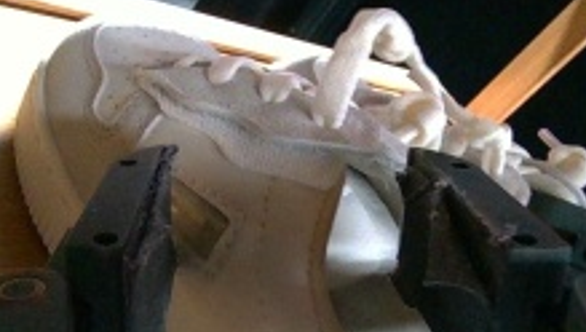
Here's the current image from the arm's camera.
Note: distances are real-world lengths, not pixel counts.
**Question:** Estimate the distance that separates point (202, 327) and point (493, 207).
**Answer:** 4.8 centimeters

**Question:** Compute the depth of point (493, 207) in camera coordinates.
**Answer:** 8.6 centimeters

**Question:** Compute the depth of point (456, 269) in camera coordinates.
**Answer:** 8.5 centimeters

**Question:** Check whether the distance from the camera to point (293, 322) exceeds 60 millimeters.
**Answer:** yes

